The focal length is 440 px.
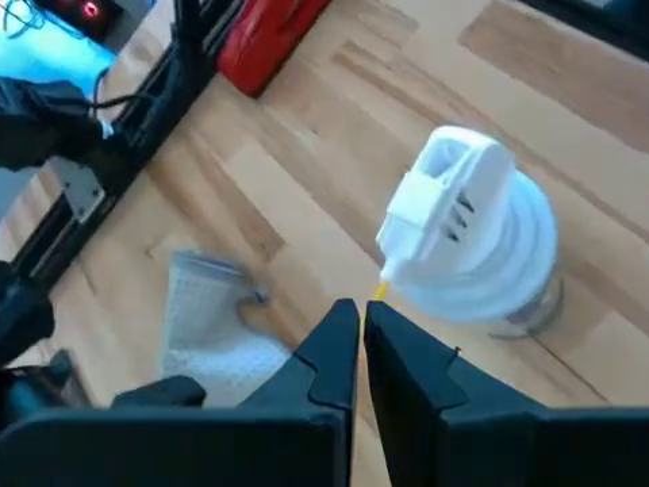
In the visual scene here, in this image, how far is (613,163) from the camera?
0.291 meters

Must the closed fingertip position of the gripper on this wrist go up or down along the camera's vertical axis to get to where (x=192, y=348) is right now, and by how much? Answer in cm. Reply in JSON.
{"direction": "down", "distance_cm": 6.3}

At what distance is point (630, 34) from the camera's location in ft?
0.989

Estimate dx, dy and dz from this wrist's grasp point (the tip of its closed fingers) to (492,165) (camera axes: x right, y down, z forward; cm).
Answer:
(3.8, -4.2, 1.6)

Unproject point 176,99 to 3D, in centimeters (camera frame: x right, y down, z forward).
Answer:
(-16.7, -16.3, 49.4)

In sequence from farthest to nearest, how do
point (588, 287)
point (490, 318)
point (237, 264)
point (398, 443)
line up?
point (237, 264) > point (588, 287) > point (490, 318) > point (398, 443)

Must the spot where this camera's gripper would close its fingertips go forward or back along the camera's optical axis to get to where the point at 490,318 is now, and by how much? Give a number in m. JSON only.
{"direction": "forward", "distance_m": 0.047}

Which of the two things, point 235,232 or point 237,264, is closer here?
point 237,264

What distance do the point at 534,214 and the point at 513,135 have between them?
0.199 meters

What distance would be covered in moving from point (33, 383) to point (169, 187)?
26.1cm

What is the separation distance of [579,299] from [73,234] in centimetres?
54.4

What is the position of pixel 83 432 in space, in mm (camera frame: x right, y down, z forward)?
(-19, 15, 34)

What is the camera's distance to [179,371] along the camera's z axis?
339mm

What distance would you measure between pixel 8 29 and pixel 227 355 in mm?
3071

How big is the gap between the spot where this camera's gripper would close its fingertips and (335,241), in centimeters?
26.8

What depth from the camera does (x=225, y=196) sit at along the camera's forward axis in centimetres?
44.9

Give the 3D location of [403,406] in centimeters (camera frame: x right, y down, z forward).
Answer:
(1.3, 2.7, 7.2)

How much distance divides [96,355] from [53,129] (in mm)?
248

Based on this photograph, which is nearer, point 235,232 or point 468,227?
point 468,227

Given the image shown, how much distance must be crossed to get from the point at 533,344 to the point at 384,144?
0.639 feet

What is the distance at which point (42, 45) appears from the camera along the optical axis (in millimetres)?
2285

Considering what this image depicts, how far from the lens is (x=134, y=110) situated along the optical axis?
522 mm

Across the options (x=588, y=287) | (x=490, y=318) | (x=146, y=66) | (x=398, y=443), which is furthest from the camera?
(x=146, y=66)

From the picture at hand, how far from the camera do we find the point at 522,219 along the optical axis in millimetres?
147

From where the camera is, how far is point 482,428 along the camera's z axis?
4.7 cm

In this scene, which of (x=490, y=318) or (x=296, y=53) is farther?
(x=296, y=53)

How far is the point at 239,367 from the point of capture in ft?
1.107
